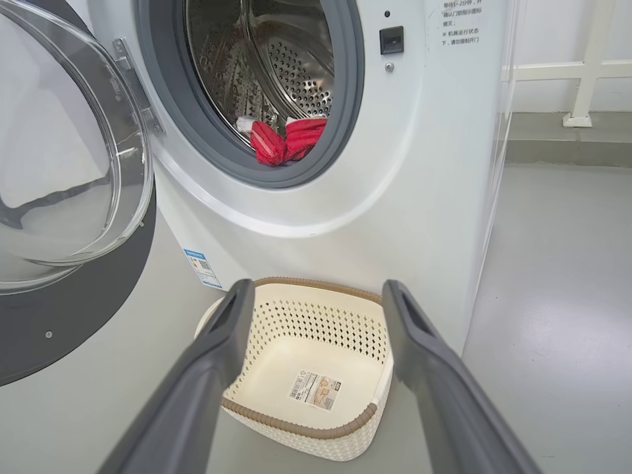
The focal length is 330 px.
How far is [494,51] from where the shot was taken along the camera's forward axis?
9.75 inches

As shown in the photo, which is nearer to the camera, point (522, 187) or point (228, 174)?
point (228, 174)

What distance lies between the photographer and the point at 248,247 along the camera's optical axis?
1.879 ft

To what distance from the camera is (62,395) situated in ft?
1.985

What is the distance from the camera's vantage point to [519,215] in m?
0.763

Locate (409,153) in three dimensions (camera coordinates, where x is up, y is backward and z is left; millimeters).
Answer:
(85, -330, -93)

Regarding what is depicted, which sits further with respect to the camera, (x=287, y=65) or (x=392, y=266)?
(x=287, y=65)

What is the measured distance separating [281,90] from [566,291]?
64.8 centimetres

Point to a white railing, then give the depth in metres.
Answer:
[584, 72], 0.828 metres

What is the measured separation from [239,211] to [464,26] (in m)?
0.404

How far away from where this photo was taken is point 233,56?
59.8cm

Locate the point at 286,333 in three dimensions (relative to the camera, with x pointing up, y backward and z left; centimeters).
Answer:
(-17.8, -59.6, 5.6)

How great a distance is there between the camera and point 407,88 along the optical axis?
308 mm

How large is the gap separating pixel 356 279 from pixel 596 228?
0.567m

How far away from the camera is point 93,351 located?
684mm

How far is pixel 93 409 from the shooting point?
22.23 inches

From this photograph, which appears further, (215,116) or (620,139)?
(620,139)

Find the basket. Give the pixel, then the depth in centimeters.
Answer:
[295, 428], 33.7 centimeters

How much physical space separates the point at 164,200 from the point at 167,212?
0.033 m
